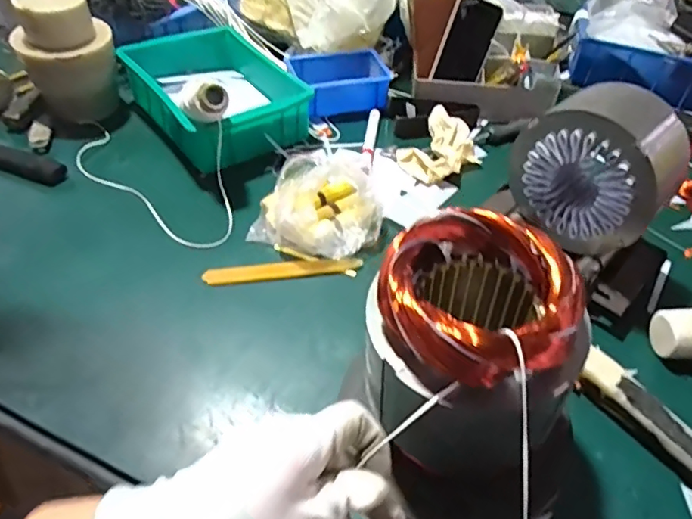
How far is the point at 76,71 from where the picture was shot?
702 millimetres

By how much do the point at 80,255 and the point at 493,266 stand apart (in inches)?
17.58

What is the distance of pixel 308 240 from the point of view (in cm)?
57.7

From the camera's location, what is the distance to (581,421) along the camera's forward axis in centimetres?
46.3

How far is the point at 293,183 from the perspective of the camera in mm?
615

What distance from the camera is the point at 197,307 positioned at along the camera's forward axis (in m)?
0.56

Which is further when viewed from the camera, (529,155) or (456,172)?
(456,172)

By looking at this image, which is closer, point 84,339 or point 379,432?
point 379,432

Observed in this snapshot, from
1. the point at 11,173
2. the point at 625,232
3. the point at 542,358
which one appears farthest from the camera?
the point at 11,173

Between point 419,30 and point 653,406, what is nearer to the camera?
point 653,406

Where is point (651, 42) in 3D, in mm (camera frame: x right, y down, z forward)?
(544, -386, 914)

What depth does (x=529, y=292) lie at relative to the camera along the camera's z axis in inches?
14.98

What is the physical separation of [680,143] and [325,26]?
0.53m

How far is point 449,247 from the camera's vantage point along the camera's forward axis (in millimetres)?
400

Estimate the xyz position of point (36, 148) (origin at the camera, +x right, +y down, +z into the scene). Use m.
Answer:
(-0.381, -0.137, 0.698)

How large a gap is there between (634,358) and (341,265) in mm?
319

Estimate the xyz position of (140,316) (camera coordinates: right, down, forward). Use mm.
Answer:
(-201, 56, 546)

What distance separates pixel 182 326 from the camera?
540 mm

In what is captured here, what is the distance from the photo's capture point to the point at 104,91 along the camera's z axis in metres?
0.75

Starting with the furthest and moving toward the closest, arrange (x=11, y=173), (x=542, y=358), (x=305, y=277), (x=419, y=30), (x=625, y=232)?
1. (x=419, y=30)
2. (x=11, y=173)
3. (x=305, y=277)
4. (x=625, y=232)
5. (x=542, y=358)

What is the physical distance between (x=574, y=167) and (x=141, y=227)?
1.530 ft

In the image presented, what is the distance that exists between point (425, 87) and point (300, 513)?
664mm

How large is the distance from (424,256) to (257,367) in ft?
0.72
